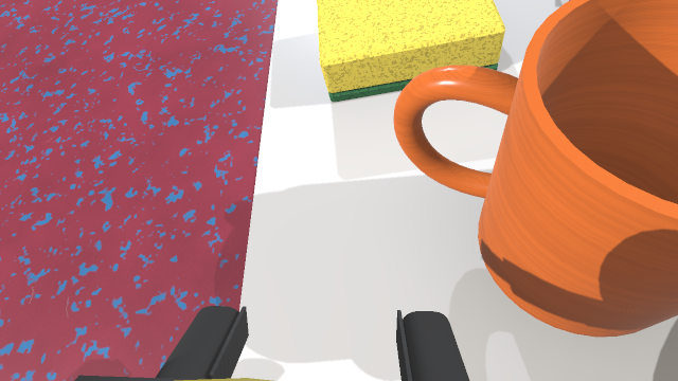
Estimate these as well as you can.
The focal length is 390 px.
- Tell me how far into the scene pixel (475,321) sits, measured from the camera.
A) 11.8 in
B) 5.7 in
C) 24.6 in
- B)
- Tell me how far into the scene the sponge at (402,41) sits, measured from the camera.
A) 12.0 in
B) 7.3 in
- B)
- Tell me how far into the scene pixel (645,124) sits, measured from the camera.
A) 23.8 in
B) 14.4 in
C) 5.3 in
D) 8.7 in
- C)
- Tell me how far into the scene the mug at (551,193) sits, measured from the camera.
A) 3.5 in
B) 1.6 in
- A)
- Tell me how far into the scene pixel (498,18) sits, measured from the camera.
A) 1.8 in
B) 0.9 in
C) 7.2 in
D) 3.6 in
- C)
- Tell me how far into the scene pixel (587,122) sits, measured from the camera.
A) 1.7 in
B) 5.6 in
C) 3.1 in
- B)
